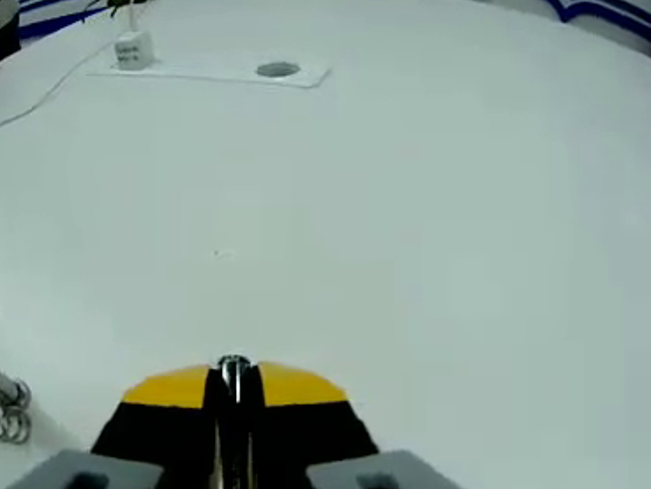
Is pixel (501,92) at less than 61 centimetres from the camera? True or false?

True.

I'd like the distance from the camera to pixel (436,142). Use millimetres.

It's 233 millimetres away.

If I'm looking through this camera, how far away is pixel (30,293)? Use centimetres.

Its depth is about 13.8 centimetres.

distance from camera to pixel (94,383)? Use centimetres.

I'd say 11.5 centimetres.

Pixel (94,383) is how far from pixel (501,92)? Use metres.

Best guess: 0.366 metres.

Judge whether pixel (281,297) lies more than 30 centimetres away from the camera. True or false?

False.

